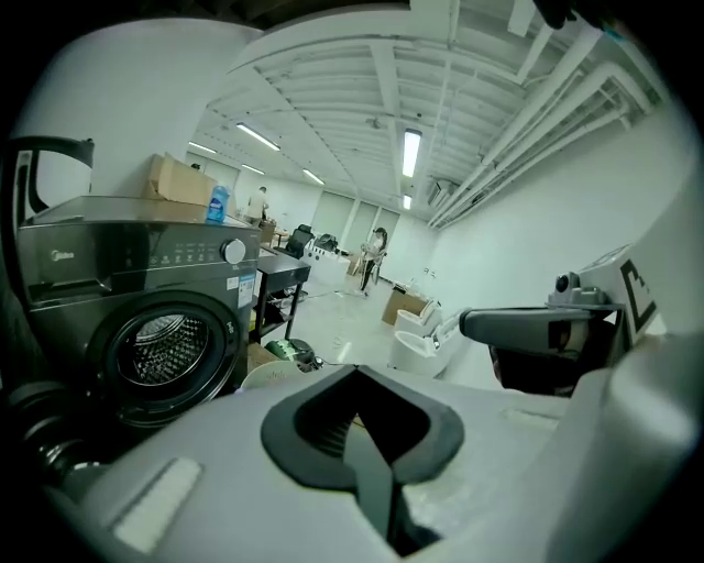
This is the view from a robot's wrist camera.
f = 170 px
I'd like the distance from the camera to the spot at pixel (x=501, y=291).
About 119.4 centimetres

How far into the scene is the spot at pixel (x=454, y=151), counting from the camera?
About 159.5 centimetres

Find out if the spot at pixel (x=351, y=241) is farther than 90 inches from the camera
Yes

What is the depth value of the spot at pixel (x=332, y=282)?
About 337.6 centimetres

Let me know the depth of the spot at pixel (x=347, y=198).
About 420.0 centimetres

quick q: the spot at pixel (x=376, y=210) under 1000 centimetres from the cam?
Yes

